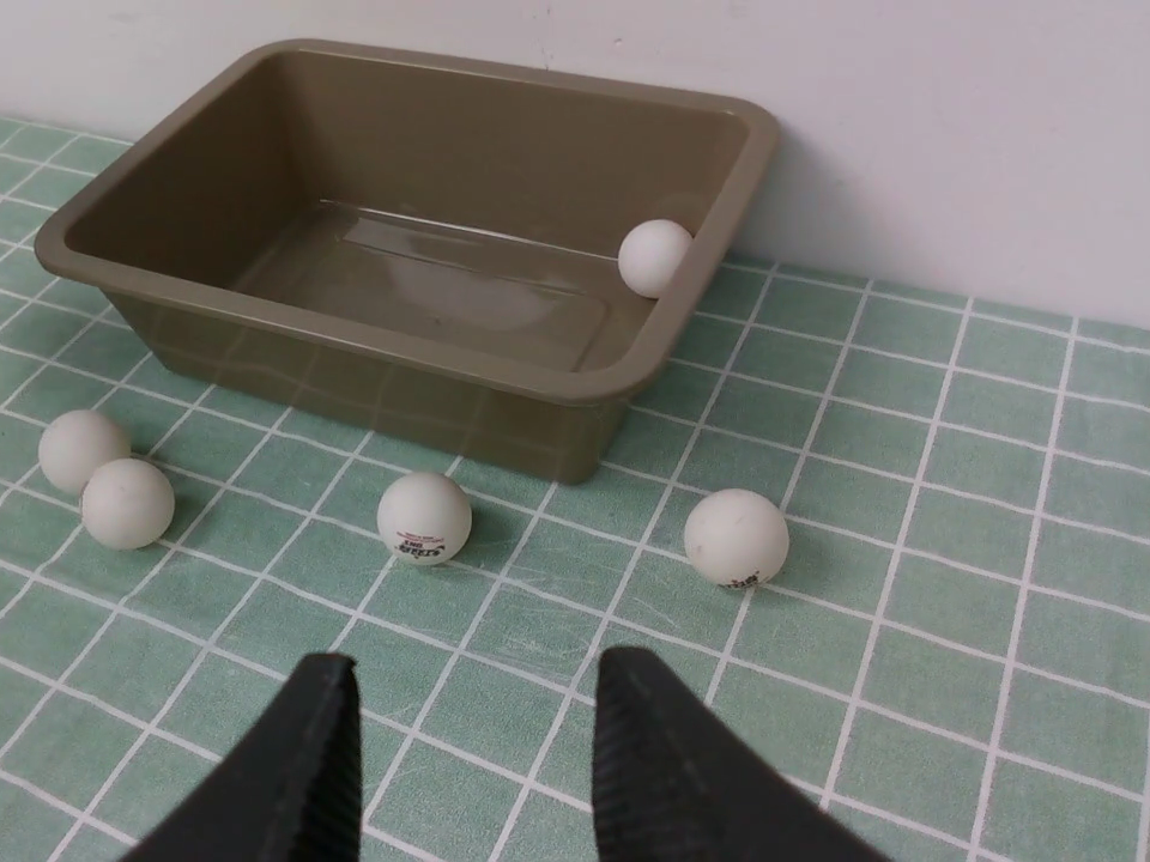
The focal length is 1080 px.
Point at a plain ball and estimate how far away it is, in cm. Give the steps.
Pixel: (736, 524)
Endpoints: (684, 538), (788, 538)
Size in pixels = 788 - 684 = 104 px
Real size ≈ 4.0 cm
Distance = focal length × real size / size in pixels = 1080 × 4.0 / 104 = 41.5 cm
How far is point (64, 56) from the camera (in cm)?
73.3
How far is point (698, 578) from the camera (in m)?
0.452
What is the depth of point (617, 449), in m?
0.508
